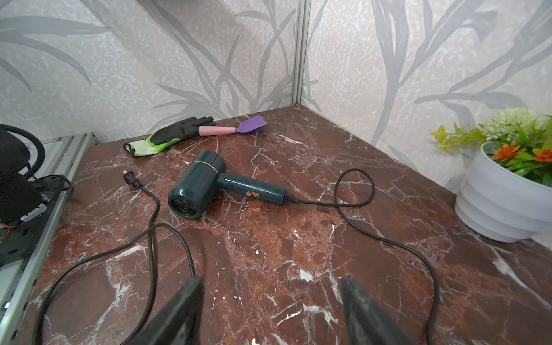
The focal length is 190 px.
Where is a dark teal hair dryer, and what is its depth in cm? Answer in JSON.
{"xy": [204, 177], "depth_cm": 34.7}
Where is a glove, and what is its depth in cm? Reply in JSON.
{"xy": [182, 130], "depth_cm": 56.1}
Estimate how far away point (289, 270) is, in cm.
27.9
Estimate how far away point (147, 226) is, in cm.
33.5
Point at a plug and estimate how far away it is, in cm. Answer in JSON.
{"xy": [131, 180], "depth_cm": 39.8}
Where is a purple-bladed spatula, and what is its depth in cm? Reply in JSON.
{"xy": [256, 122], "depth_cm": 59.9}
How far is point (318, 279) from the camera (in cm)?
27.0
